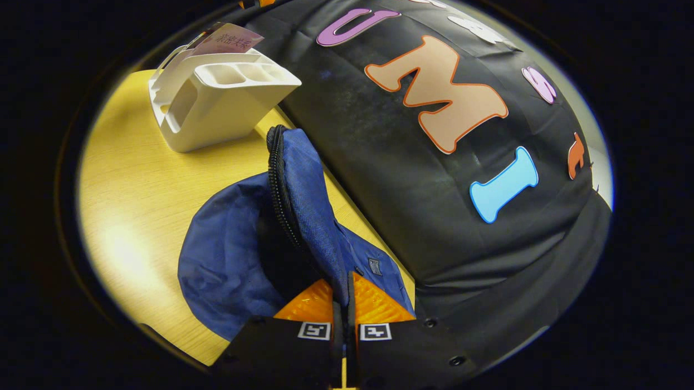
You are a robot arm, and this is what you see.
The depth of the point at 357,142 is 49.3cm.
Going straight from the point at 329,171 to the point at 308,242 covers 48.6cm.
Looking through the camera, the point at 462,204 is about 45.1cm away.
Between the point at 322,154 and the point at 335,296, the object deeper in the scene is the point at 322,154.
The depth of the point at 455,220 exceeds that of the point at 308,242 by 37.0cm.
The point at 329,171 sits 57.1cm from the camera.
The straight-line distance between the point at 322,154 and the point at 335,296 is 50.9cm.
